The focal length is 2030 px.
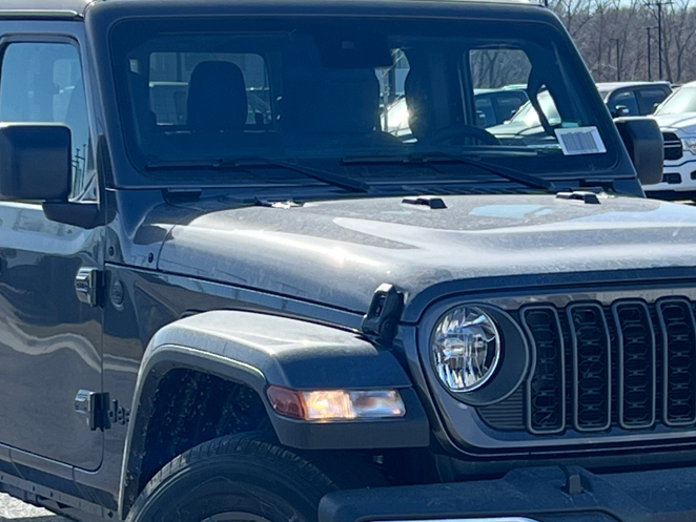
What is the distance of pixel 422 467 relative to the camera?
4.77 m

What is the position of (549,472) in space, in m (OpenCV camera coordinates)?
(0.46, 0.48, 4.58)

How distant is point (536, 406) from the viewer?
15.4 ft

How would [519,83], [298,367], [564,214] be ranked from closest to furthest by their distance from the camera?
[298,367] → [564,214] → [519,83]

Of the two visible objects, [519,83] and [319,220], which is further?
[519,83]

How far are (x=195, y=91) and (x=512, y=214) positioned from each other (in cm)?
111

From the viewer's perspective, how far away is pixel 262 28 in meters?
6.11

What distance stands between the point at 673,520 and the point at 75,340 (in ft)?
6.79

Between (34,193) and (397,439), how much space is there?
1.53 meters

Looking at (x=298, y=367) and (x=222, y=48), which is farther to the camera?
(x=222, y=48)

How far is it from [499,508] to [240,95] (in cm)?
200

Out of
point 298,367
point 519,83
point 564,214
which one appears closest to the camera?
point 298,367

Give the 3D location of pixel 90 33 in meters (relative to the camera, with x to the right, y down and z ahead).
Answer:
(-0.74, -0.66, 5.96)

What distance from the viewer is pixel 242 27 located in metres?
6.08

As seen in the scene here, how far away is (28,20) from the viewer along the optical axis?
6380mm

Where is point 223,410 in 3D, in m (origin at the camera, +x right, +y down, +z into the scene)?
(-0.33, 0.39, 5.36)

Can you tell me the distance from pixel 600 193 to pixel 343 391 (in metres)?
1.82

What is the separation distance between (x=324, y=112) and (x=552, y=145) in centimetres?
77

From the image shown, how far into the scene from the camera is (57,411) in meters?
5.97

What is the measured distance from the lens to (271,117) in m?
6.05

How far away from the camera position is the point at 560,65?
662cm

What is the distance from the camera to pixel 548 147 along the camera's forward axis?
6.37m

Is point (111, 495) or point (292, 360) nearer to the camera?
point (292, 360)
